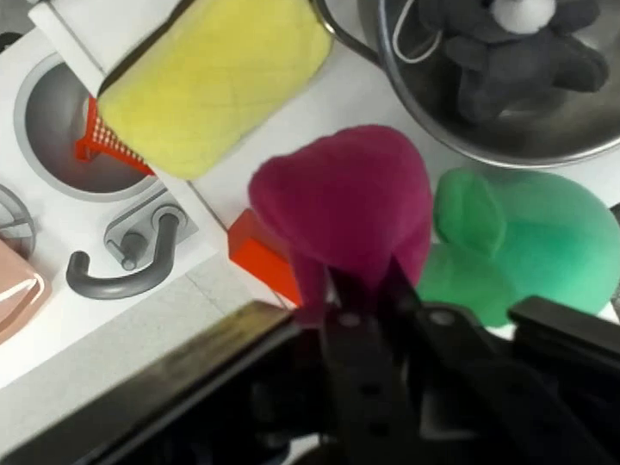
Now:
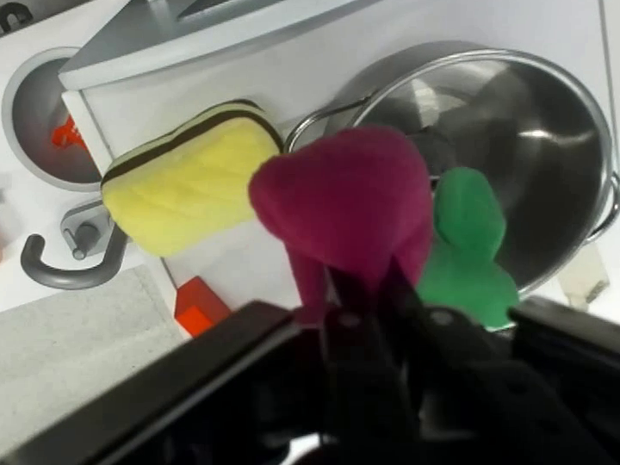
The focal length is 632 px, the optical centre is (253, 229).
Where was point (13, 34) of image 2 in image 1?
[8, 50]
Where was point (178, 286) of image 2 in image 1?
[227, 226]
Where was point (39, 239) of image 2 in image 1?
[82, 255]
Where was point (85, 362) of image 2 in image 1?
hidden
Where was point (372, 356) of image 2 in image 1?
on the gripper
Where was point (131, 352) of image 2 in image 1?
hidden
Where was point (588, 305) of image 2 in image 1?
out of view
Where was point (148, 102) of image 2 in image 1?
out of view
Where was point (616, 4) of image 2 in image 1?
out of view
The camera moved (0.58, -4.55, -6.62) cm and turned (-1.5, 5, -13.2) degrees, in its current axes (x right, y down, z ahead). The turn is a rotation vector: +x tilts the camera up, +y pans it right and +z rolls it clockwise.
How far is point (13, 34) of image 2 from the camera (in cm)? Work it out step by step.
Same point in image 1: (8, 50)
Lens distortion: small
With the camera's turn undone = (8, 50) rotated by (1.5, -5, 13.2) degrees = (-8, -35)
Disparity in y = -35 - 34 = -69 px
Pixels from centre = -35 - 229 = -264 px
Depth = (focal length * move down - pixels from centre * move ahead) / disparity = (632 * (-4.55) - (-264) * (-6.62)) / (-69) = (-2875.6 - 1747.68) / (-69) = -4623.28 / (-69) = 67.0 cm
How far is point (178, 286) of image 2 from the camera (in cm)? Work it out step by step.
Same point in image 1: (227, 226)
Lens distortion: small
With the camera's turn undone = (227, 226) rotated by (1.5, -5, 13.2) degrees = (175, 197)
Disparity in y = 197 - 286 = -89 px
Pixels from centre = 197 - 229 = -32 px
Depth = (focal length * move down - pixels from centre * move ahead) / disparity = (632 * (-4.55) - (-32) * (-6.62)) / (-89) = (-2875.6 - 211.84) / (-89) = -3087.44 / (-89) = 34.7 cm
